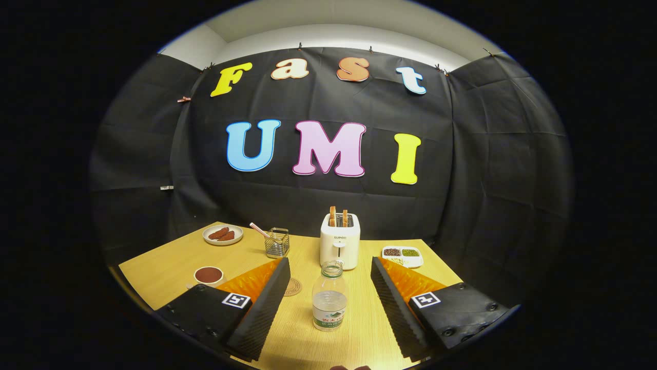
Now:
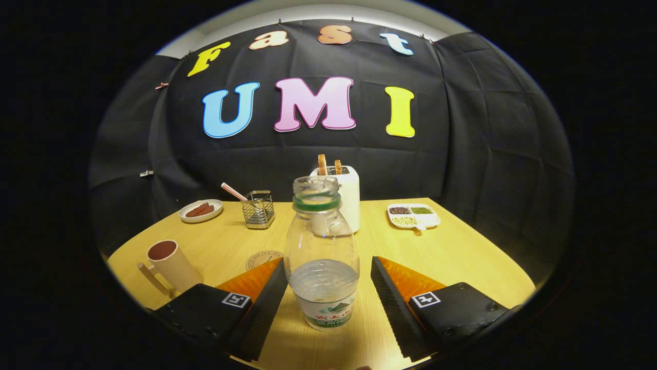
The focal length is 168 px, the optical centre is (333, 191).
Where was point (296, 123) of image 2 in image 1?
[312, 168]
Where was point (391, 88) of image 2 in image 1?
[400, 135]
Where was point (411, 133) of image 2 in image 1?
[414, 181]
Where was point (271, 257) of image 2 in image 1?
[290, 284]
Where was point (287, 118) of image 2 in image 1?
[305, 162]
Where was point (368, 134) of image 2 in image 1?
[374, 180]
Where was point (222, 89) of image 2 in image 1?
[245, 120]
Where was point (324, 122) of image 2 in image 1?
[337, 169]
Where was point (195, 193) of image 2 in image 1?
[213, 213]
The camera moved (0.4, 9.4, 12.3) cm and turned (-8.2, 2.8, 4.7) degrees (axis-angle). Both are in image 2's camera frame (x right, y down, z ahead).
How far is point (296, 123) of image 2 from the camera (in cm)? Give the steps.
Match in image 1: (312, 168)
Lens distortion: too large to triangulate
Estimated depth ≈ 65.0 cm
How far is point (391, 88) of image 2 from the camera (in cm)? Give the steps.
Match in image 1: (400, 135)
Lens distortion: too large to triangulate
Estimated depth ≈ 62.8 cm
